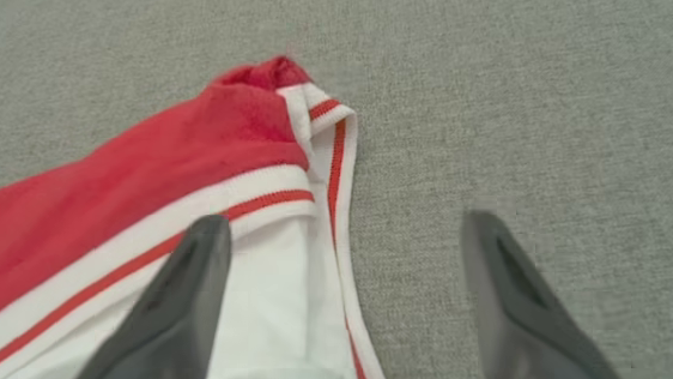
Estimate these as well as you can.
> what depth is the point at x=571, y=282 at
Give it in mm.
158 mm
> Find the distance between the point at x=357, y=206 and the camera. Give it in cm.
18.7 cm
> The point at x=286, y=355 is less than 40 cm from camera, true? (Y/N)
Y
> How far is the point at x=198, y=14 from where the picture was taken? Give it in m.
0.280 m
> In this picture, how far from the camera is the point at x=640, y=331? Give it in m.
0.147 m
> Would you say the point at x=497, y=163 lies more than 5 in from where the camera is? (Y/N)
Y
